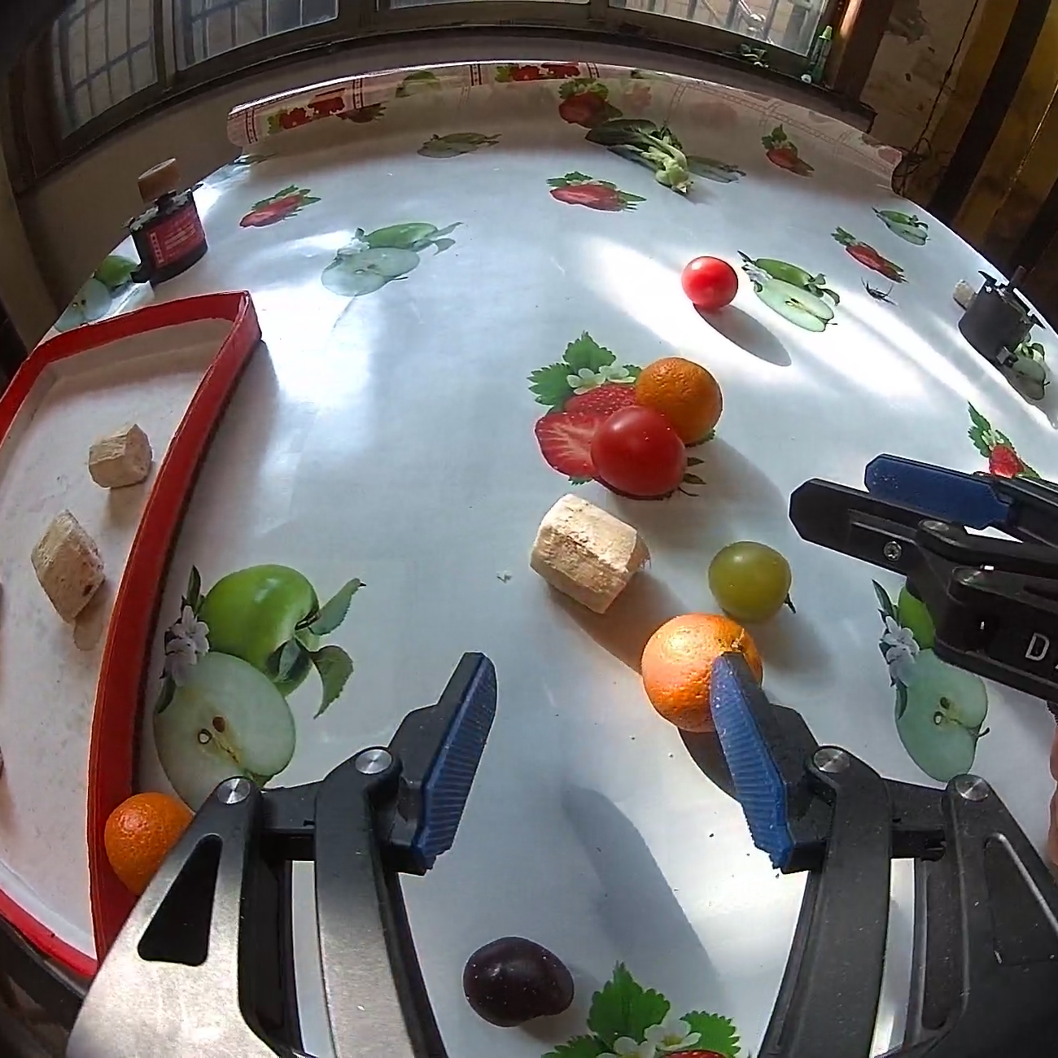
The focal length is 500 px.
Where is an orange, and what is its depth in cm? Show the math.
Pixel: (678, 655)
Edge pixels: (656, 709), (738, 625)
Apparent span = √((738 − 656)² + (709 − 625)²) = 117 px
True span ≈ 3.3 cm
Distance from the camera = focal length × true span ÷ apparent span = 500 × 3.3 ÷ 117 = 14.1 cm
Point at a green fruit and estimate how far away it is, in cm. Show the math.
Pixel: (746, 574)
Edge pixels: (749, 541), (749, 621)
Apparent span = 621 − 541 = 80 px
True span ≈ 2.6 cm
Distance from the camera = focal length × true span ÷ apparent span = 500 × 2.6 ÷ 80 = 16.2 cm
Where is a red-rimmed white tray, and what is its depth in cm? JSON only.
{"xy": [185, 376], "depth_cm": 18.3}
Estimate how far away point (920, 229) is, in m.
0.452
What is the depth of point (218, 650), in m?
0.131
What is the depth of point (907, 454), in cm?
23.0
